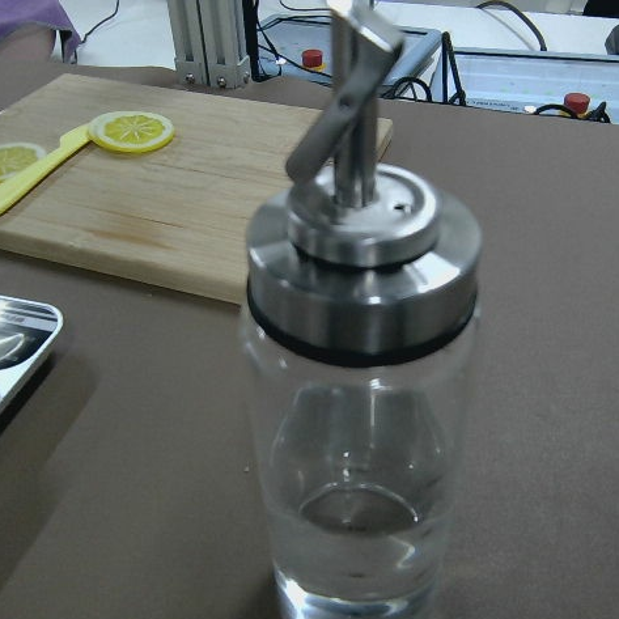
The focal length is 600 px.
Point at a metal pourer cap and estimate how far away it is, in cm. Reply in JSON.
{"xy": [363, 254], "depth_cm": 11.5}
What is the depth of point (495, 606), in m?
0.230
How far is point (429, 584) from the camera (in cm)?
20.3
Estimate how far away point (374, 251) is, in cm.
11.5
